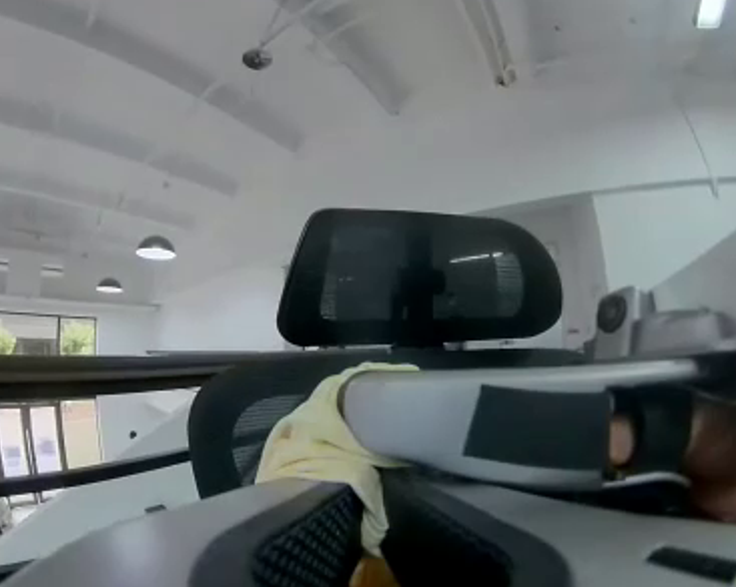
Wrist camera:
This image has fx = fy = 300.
Determine the additional camera distance of the spot at 155,107 over the spot at 544,287. Measure in feet. Number only. Answer: 7.4
Determine the additional camera distance of the spot at 347,55 over the spot at 608,131. Measure in feet. Number only. Answer: 1.2
I need to know which is nearer the camera, the spot at 578,197 or the spot at 464,147. Answer: spot at 578,197
Checking: how far is the spot at 478,207 from my camera right now in feet? Number only. Answer: 8.1
How distant is the spot at 544,287 from the spot at 347,55 in feet? Number only. Answer: 9.3
